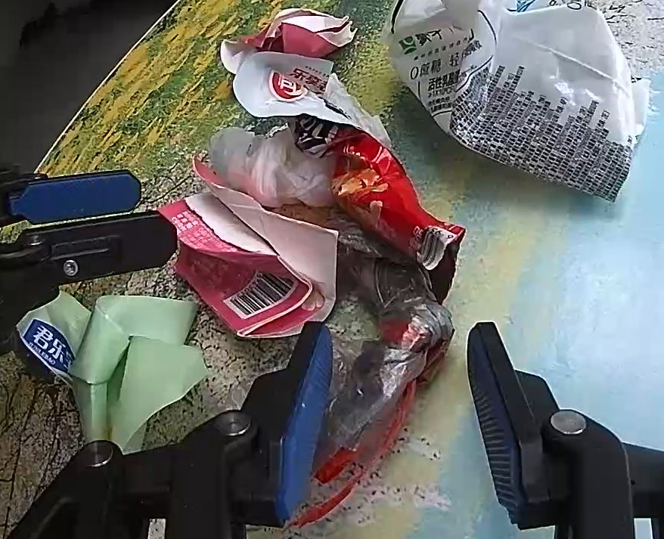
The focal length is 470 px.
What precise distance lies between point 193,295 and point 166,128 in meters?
0.134

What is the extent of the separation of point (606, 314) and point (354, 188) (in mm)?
86

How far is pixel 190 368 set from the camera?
0.136 m

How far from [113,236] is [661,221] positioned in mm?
176

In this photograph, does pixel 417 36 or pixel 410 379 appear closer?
pixel 410 379

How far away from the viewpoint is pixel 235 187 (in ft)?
0.609

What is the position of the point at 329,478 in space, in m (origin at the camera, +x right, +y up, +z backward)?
(-0.002, -0.057, -0.119)

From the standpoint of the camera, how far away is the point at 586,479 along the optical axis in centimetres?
6.2

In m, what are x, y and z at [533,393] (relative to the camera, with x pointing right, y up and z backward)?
(0.041, -0.027, -0.088)

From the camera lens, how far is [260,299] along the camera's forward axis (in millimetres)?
155

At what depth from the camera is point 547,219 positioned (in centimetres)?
14.1

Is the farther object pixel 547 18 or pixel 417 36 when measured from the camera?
pixel 417 36

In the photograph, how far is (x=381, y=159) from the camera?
144 millimetres

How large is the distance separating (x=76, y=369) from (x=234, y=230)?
0.256 ft

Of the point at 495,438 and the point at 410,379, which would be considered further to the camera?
the point at 410,379

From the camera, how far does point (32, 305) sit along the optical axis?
115mm

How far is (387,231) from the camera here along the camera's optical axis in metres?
0.132
